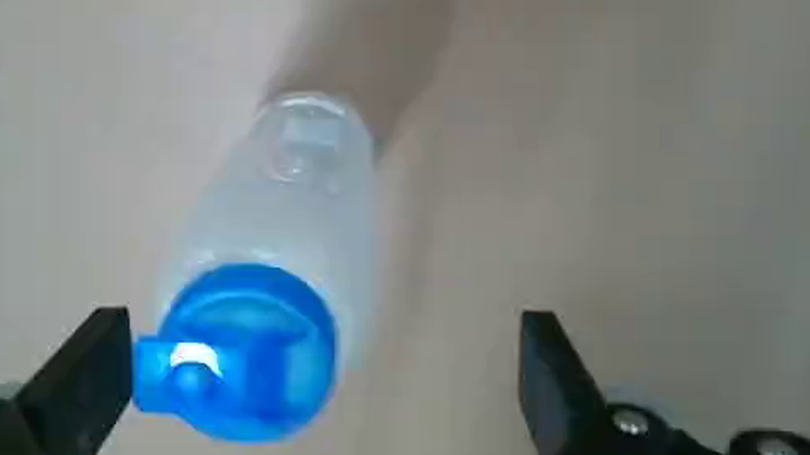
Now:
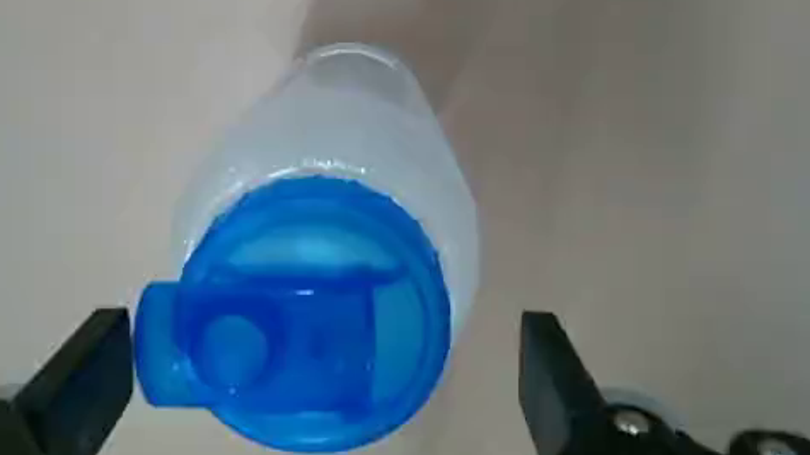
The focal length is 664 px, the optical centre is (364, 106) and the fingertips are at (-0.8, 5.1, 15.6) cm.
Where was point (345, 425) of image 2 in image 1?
[270, 426]
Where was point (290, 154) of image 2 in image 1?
[238, 241]
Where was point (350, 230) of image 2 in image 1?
[274, 308]
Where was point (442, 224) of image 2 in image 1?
[343, 296]
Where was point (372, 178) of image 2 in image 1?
[296, 263]
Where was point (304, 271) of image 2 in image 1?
[242, 333]
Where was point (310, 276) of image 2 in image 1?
[246, 336]
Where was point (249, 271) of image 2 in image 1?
[206, 332]
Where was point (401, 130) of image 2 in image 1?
[324, 217]
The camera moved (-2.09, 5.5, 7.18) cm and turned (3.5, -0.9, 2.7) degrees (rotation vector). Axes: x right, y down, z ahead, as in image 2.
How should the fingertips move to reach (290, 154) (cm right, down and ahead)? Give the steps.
Match in image 1: (238, 241)
Lens distortion: small
Corrected for the turn = (238, 241) rotated by (-3.5, 0.9, -2.7) degrees = (255, 289)
Shift in y = 289 - 154 = 135 px
Pixels from centre = 289 - 106 = 183 px
Depth = (focal length · move down - pixels from centre · move ahead) / shift = (664 · 5.5 - 183 · 7.18) / 135 = (3652 - 1313.94) / 135 = 2338.06 / 135 = 17.3 cm
Right of the camera = (x - centre x) · depth / focal length = (290 - 364) · 17.3 / 664 = -1.9 cm
Down from the camera = (y - centre y) · depth / focal length = (154 - 106) · 17.3 / 664 = 1.3 cm
From the fingertips = (right, down, depth) - fingertips = (-1.9, 1.3, 17.3) - (-0.8, 5.1, 15.6) = (-1.1, -3.8, 1.7) cm
Between the fingers? no
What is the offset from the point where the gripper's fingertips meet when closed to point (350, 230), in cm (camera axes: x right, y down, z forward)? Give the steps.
Match in image 1: (274, 308)
Lens distortion: small
Corrected for the turn = (274, 308) rotated by (-3.5, 0.9, -2.7) degrees = (294, 357)
Shift in y = 357 - 230 = 127 px
Pixels from centre = 357 - 106 = 251 px
Depth = (focal length · move down - pixels from centre · move ahead) / shift = (664 · 5.5 - 251 · 7.18) / 127 = (3652 - 1802.18) / 127 = 1849.82 / 127 = 14.6 cm
Right of the camera = (x - centre x) · depth / focal length = (350 - 364) · 14.6 / 664 = -0.3 cm
Down from the camera = (y - centre y) · depth / focal length = (230 - 106) · 14.6 / 664 = 2.7 cm
From the fingertips = (right, down, depth) - fingertips = (-0.3, 2.7, 14.6) - (-0.8, 5.1, 15.6) = (0.5, -2.4, -1.0) cm
Between the fingers? no
